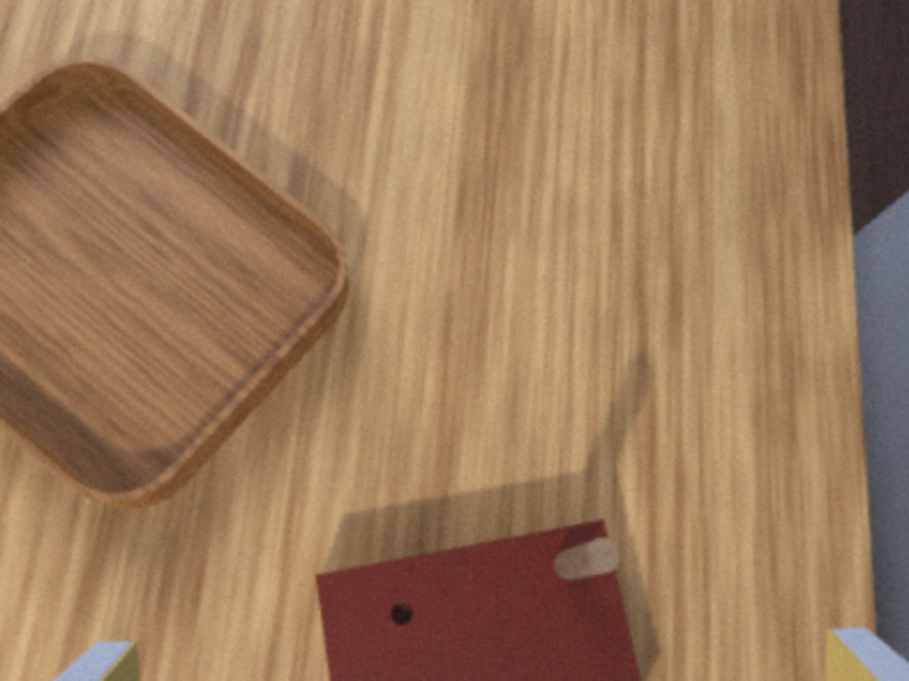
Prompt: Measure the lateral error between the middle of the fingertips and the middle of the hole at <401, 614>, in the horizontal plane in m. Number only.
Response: 0.016

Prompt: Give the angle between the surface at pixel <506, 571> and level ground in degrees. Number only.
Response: 0

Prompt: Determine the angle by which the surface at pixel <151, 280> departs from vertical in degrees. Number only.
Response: 90

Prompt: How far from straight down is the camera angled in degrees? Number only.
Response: 19

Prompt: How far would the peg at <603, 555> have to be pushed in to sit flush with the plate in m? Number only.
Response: 0.058

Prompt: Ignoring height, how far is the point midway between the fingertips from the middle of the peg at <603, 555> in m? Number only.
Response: 0.066

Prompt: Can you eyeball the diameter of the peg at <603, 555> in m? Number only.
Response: 0.011

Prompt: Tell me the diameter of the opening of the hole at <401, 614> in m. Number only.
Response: 0.009

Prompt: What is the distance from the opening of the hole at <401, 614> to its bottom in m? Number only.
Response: 0.006

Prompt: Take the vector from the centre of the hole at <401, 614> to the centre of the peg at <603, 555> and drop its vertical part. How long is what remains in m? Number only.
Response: 0.069

